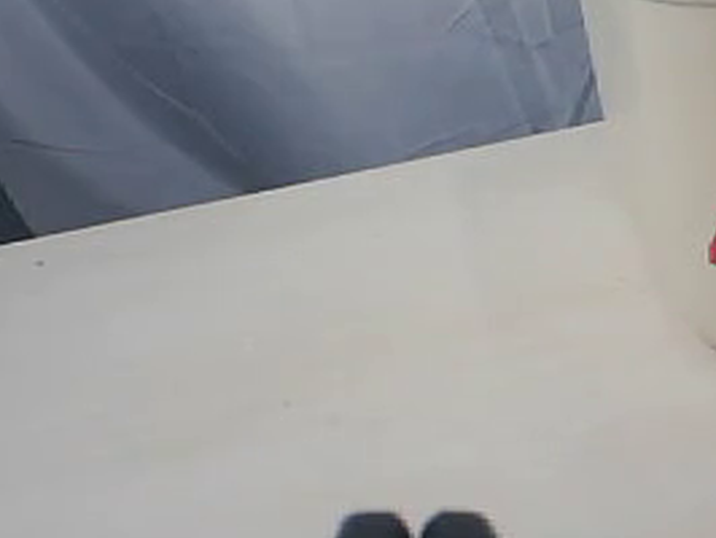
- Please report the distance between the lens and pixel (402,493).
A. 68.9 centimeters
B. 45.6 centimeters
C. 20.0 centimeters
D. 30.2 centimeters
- B.
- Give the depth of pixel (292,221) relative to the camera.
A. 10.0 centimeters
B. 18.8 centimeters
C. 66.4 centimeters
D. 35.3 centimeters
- C.
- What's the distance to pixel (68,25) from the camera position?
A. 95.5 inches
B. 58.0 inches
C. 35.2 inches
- C.
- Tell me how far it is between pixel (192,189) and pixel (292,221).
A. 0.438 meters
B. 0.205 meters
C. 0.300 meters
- C.
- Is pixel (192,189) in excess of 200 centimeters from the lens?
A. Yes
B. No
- B.
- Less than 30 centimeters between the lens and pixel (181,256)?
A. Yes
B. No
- B.
